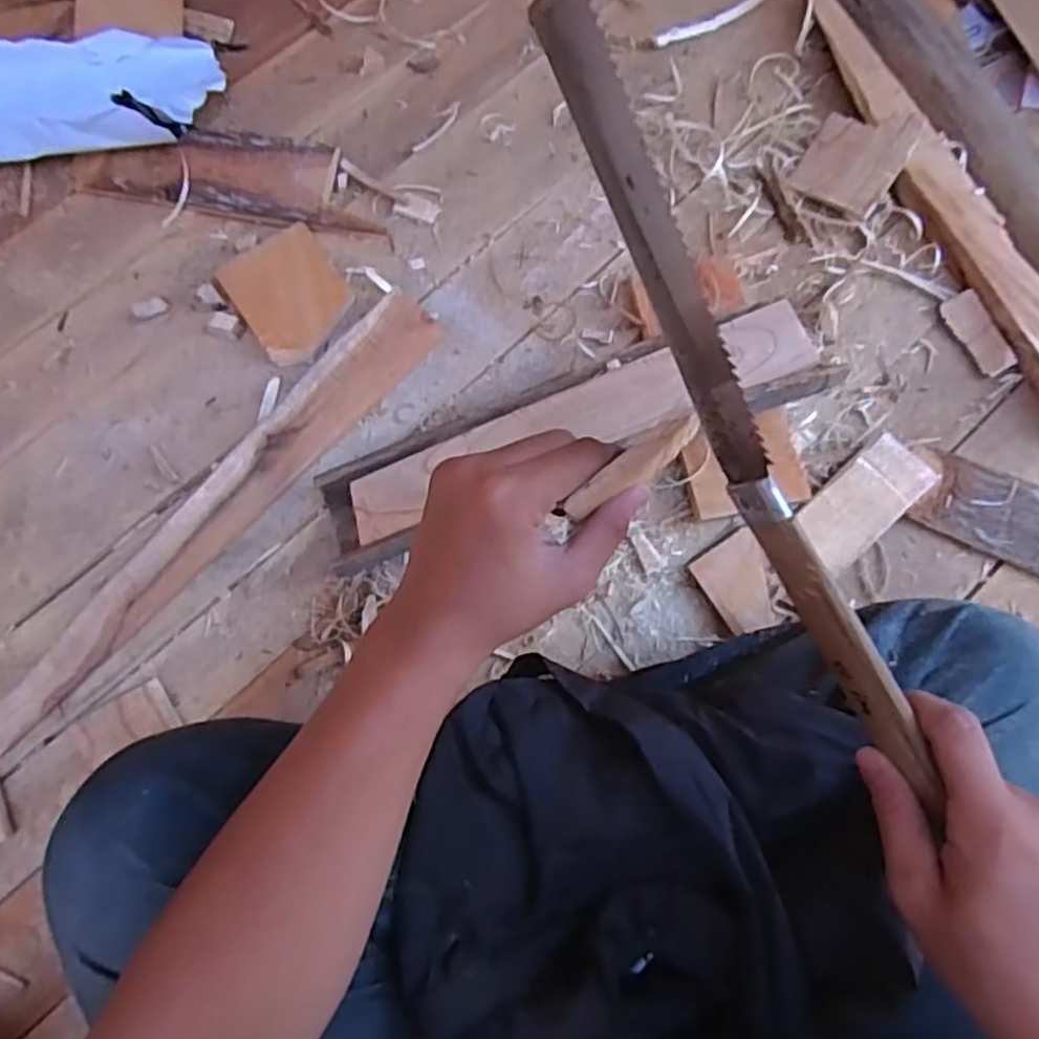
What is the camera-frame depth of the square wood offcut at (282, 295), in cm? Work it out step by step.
Edges: (240, 254), (313, 356)
Actual size across the line of sight ≈ 11.3 cm
Apparent size = √((313 − 240)² + (356 − 254)²) = 125 px
Focal length ≈ 750 px
Distance = focal length × actual size / apparent size = 750 × 11.3 / 125 = 67.8 cm
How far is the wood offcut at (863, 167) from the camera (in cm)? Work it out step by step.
Edges: (914, 113), (845, 218)
Actual size across the line of sight ≈ 11.6 cm
Apparent size = √((914 − 845)² + (218 − 113)²) = 126 px
Distance = focal length × actual size / apparent size = 750 × 11.6 / 126 = 69.0 cm
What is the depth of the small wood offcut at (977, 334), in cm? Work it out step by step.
Edges: (951, 297), (1002, 375)
Actual size across the line of sight ≈ 8.3 cm
Apparent size = √((1002 − 951)² + (375 − 297)²) = 93 px
Distance = focal length × actual size / apparent size = 750 × 8.3 / 93 = 66.9 cm
